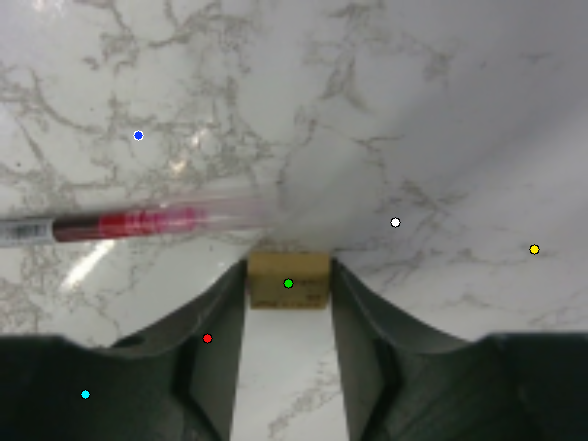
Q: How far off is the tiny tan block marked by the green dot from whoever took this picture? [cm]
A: 14.0
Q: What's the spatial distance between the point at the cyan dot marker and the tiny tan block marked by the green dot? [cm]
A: 10.3
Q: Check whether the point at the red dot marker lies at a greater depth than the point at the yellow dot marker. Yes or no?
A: No.
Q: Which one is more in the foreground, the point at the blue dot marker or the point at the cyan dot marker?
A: point at the cyan dot marker
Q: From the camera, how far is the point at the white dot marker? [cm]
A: 13.8
